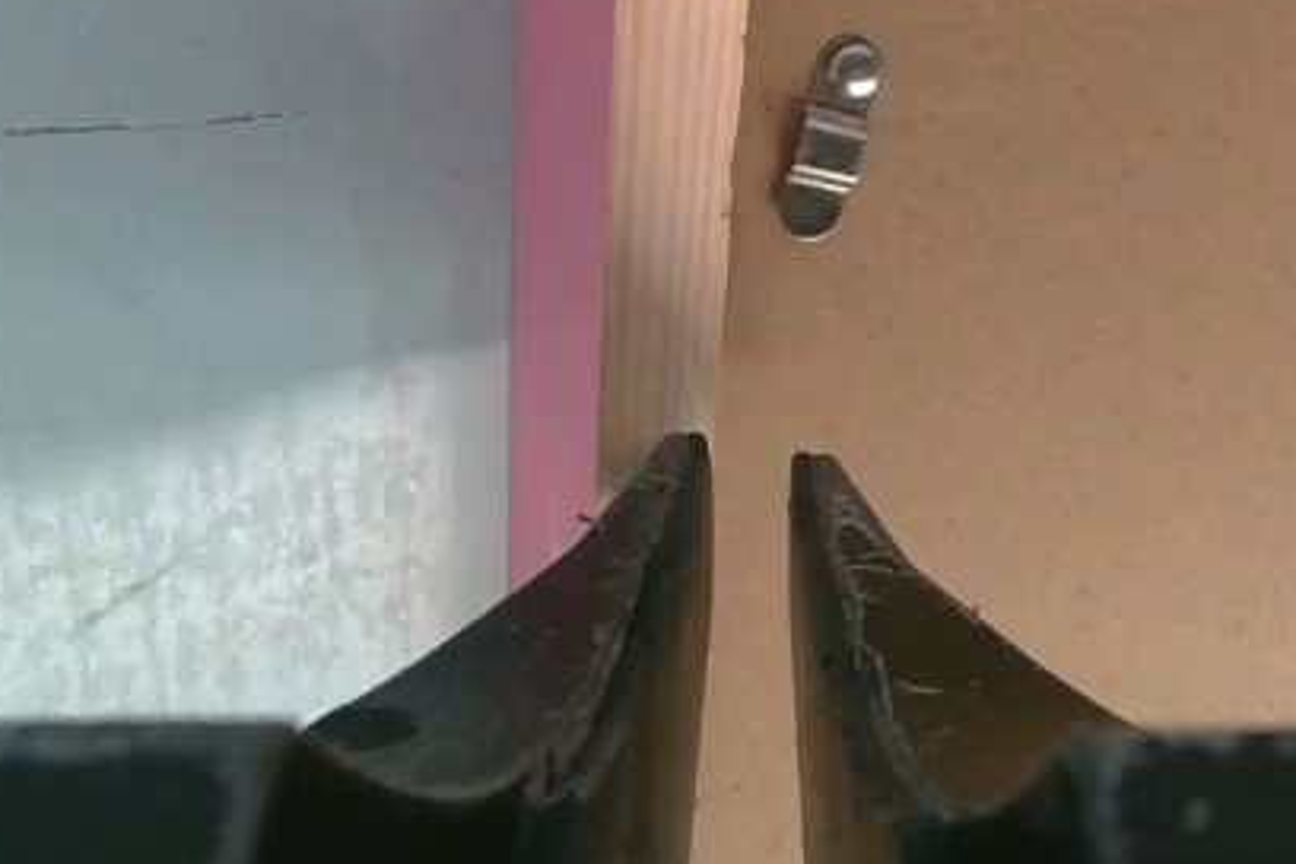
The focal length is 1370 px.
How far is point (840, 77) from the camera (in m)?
0.162
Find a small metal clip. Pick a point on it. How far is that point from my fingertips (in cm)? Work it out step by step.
Where the fingertips would meet: at (732, 483), depth: about 14.9 cm
Small metal clip: at (821, 185), depth: about 16.5 cm
Forward = object depth - fingertip depth = 16.5 - 14.9 = 1.6 cm
Right of the fingertips: about 1.1 cm
Down from the fingertips: about -3.4 cm
Distance = sqrt(forward^2 + right^2 + down^2) = sqrt(1.6^2 + 1.1^2 + (-3.4)^2) = 3.9 cm
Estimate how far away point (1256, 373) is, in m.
0.192
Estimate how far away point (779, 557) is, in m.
0.184
